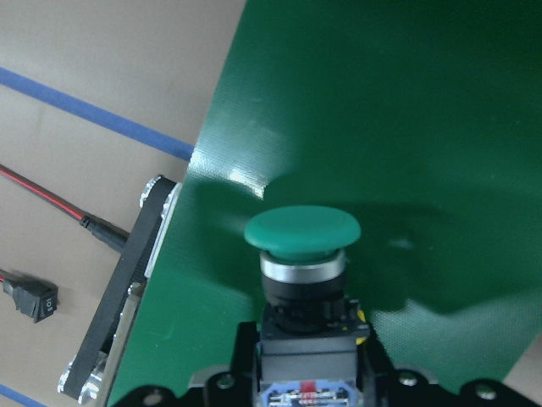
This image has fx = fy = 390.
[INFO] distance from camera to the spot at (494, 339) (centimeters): 15.1
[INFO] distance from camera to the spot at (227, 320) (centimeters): 17.4
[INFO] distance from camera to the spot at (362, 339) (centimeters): 13.7
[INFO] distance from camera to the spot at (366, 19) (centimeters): 13.3
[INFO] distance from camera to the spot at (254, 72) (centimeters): 14.4
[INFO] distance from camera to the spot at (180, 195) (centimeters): 16.3
